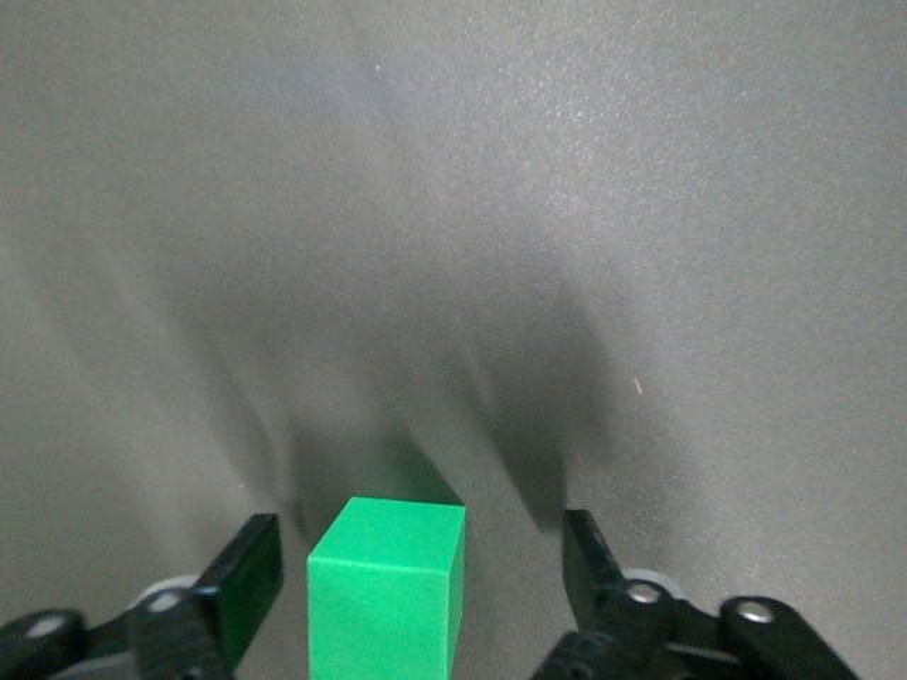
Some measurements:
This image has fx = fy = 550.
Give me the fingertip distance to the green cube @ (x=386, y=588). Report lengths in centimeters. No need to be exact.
Roughly 4 centimeters
